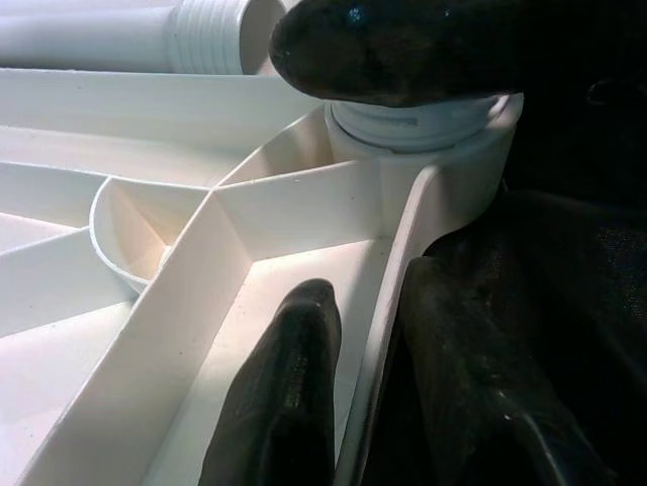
Please estimate how far the surface at (364, 213) lies from the surface at (589, 280). Measure in cm.
6.0 centimeters

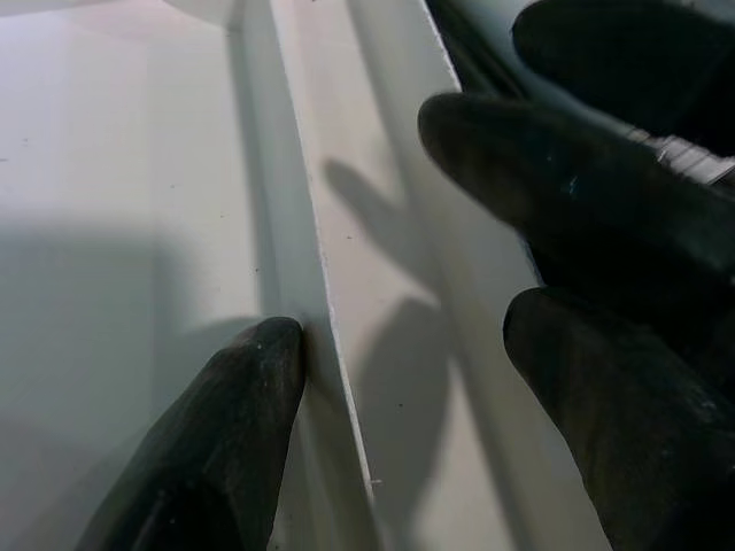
Please estimate how far the surface at (431, 297) lies from the surface at (234, 77). Measure in cm.
9.5 centimeters

